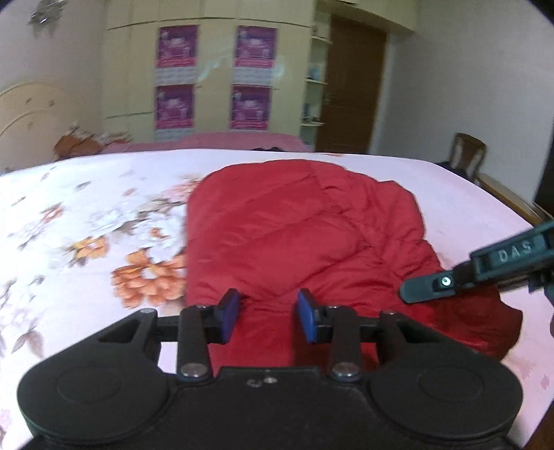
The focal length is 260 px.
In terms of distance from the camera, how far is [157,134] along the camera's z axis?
217.5 cm

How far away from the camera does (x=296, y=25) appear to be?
1820mm

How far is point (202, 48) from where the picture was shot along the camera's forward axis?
1818 mm

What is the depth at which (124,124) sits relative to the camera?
203.2cm

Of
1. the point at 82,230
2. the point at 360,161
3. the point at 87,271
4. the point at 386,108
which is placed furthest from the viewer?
the point at 386,108

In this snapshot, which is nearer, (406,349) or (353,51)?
(406,349)

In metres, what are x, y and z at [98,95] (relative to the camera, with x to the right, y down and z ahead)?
(-1.603, -1.299, 1.731)

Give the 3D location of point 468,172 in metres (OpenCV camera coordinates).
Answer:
(1.690, -0.537, 1.701)

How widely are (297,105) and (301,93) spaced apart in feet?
0.424

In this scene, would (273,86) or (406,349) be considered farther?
(273,86)

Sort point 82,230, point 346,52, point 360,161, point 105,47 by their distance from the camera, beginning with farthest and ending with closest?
point 346,52, point 105,47, point 360,161, point 82,230

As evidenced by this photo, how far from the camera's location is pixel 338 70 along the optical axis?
2.521 meters

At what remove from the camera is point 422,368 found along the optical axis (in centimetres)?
5.5

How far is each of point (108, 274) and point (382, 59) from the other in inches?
139.63

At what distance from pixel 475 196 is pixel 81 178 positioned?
3.485ft

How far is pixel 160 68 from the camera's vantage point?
6.014ft

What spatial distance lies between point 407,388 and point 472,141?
2.432 metres

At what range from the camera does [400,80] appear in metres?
2.435

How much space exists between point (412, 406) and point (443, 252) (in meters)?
0.386

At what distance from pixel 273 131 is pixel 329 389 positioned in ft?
8.502

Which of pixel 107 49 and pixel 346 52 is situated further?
pixel 346 52

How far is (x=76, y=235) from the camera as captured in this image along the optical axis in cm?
29.6

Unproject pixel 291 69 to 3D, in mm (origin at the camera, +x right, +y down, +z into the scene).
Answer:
(180, -1571, 2093)
